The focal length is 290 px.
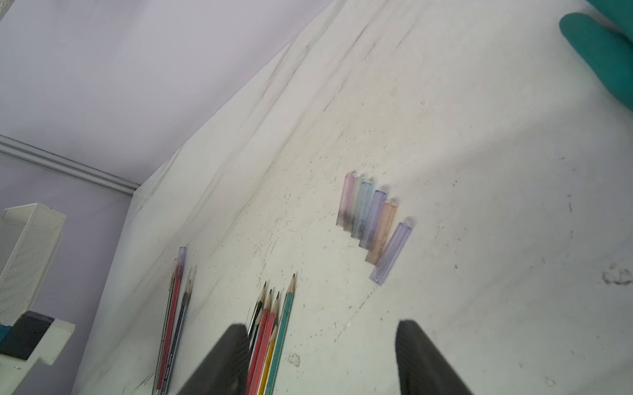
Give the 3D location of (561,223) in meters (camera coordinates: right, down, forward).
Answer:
(0.136, 0.013, 0.162)

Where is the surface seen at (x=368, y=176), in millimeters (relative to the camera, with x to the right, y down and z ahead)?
(48, -19, 268)

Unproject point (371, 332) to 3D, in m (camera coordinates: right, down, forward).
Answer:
(0.040, 0.091, 0.223)

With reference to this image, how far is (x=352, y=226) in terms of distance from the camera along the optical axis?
0.258 m

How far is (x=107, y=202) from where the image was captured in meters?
0.852

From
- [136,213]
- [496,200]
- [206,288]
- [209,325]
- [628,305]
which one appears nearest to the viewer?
[628,305]

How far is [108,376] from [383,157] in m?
0.605

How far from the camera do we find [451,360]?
182 mm

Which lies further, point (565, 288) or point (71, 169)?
point (71, 169)

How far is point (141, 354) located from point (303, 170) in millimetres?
388

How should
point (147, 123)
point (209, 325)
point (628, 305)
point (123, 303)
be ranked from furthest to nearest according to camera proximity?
point (147, 123)
point (123, 303)
point (209, 325)
point (628, 305)

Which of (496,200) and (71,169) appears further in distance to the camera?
(71,169)

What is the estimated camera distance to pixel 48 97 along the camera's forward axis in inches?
24.22

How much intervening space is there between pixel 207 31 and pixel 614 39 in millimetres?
535

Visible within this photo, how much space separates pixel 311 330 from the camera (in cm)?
26.1

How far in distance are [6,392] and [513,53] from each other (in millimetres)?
505

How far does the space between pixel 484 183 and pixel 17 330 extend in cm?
42.0

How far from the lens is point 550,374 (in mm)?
151

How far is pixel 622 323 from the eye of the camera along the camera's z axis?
138 mm

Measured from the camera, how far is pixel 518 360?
161 mm

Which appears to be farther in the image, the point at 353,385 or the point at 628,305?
the point at 353,385

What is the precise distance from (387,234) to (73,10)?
1.973ft

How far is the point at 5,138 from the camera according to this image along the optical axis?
713 mm
